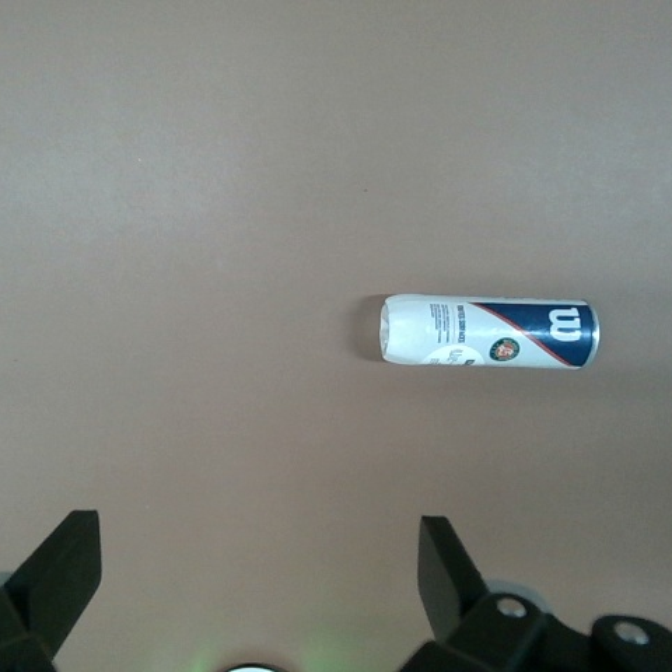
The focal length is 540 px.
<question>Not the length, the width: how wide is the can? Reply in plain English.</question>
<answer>Close to 6.9cm.</answer>
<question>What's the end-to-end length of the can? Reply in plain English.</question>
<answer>I'd guess 21.7cm.</answer>
